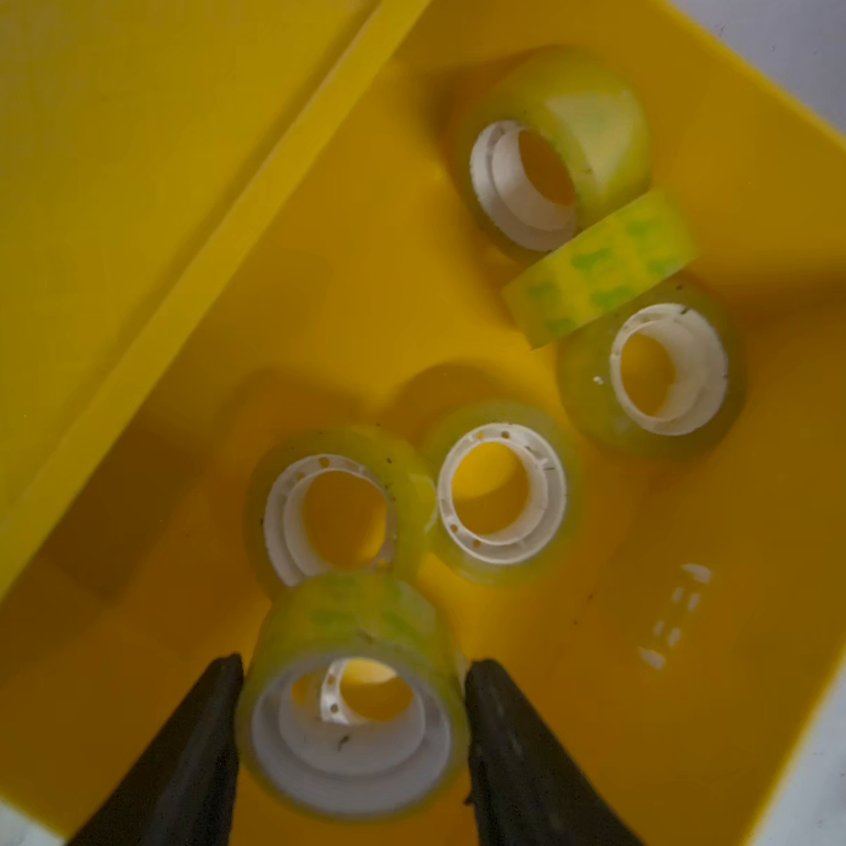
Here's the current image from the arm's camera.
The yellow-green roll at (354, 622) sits 0.021 meters from the gripper's fingertips.
